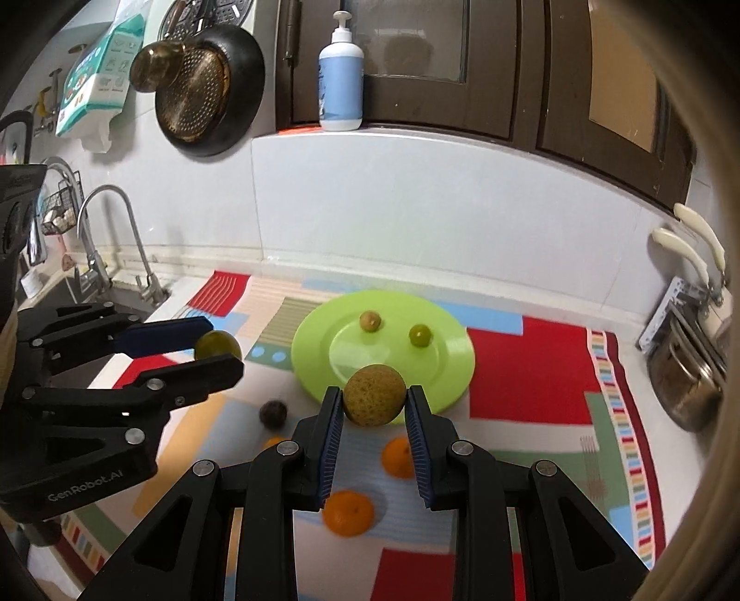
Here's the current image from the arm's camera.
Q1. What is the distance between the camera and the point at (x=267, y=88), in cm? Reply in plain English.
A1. In this image, the depth of the point at (x=267, y=88) is roughly 30.2 cm.

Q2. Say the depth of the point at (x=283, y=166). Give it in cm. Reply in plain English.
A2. In camera coordinates, the point at (x=283, y=166) has a depth of 34.5 cm.

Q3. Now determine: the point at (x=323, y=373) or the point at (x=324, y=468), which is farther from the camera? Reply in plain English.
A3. Between the point at (x=323, y=373) and the point at (x=324, y=468), the more distant from the lens is the point at (x=323, y=373).

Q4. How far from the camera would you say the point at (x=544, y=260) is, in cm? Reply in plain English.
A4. The point at (x=544, y=260) has a depth from the camera of 35.5 cm.

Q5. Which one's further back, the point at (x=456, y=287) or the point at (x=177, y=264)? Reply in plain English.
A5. Between the point at (x=456, y=287) and the point at (x=177, y=264), the more distant from the lens is the point at (x=177, y=264).

